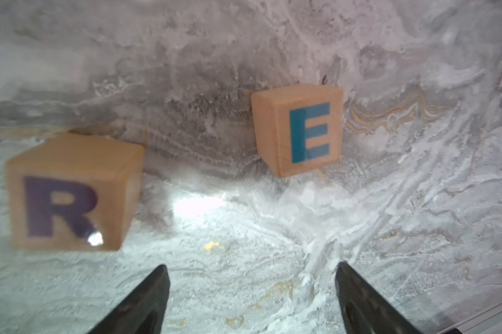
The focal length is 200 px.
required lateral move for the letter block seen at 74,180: left
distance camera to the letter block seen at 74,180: 2.4 inches
